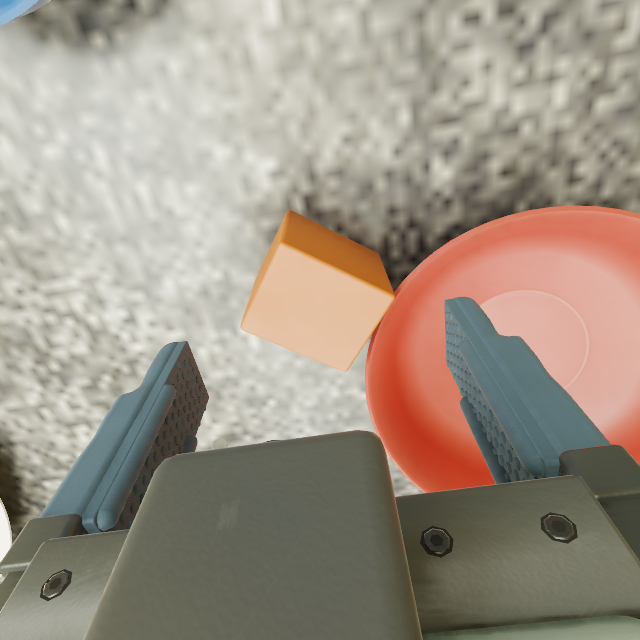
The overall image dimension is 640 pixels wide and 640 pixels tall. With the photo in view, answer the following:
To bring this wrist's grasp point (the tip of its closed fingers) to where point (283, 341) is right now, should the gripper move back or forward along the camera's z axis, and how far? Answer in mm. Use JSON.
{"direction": "forward", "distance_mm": 46}

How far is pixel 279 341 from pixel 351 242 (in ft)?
0.240

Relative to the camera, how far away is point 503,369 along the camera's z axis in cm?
10.8

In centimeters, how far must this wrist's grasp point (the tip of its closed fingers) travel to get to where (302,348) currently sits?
4.9

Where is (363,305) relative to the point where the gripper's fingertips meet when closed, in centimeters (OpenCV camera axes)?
(2.1, -1.9, 3.7)

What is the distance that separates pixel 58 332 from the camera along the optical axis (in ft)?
0.886

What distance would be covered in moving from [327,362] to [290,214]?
0.269 ft

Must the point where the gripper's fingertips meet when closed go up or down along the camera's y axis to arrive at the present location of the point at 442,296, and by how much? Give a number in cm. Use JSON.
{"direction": "up", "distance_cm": 2.6}

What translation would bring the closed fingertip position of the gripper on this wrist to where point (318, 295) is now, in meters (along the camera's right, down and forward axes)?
(0.000, -0.023, 0.034)

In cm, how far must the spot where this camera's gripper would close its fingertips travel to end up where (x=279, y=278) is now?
4.7

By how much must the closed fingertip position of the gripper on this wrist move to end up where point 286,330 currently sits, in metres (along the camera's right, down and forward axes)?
(-0.016, -0.007, 0.043)

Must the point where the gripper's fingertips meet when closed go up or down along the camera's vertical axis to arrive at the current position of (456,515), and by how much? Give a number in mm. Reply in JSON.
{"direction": "down", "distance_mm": 19}

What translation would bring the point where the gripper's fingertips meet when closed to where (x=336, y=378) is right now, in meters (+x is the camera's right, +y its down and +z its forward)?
(0.012, 0.029, 0.132)

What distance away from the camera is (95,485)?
0.318 ft

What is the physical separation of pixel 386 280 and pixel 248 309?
0.070 metres

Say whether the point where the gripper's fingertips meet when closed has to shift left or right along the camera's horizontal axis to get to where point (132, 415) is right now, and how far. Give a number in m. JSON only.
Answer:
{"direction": "left", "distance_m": 0.053}

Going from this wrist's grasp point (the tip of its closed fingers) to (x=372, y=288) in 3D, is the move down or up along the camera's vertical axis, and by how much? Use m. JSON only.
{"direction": "up", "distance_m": 0.027}

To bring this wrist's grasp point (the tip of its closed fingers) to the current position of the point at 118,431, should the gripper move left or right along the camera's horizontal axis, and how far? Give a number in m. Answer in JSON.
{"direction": "left", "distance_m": 0.055}

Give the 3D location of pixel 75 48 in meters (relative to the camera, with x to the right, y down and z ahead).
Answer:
(-0.116, -0.129, 0.195)

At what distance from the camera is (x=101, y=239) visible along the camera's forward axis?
240 millimetres
